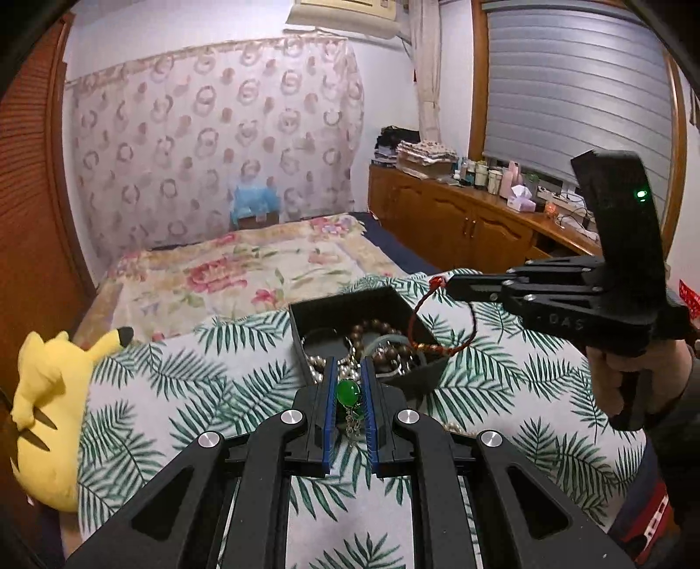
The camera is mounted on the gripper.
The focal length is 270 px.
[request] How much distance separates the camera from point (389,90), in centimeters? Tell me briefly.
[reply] The distance from the camera to point (389,90) is 176.6 centimeters.
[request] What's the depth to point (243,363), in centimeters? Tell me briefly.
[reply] Point (243,363) is at a depth of 29.2 centimeters.
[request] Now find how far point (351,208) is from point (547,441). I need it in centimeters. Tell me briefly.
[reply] The estimated distance from point (351,208) to point (547,441) is 221.6 centimeters.
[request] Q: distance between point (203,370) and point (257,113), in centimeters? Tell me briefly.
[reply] Measured point to point, point (203,370) and point (257,113) are 196.0 centimeters apart.
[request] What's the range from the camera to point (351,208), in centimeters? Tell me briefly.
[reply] The range from the camera to point (351,208) is 221.1 centimeters.
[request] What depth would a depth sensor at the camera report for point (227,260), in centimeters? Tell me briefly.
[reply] Along the camera's viewing axis, point (227,260) is 110.4 centimeters out.
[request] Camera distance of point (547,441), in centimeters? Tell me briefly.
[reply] Point (547,441) has a depth from the camera of 20.4 centimeters.
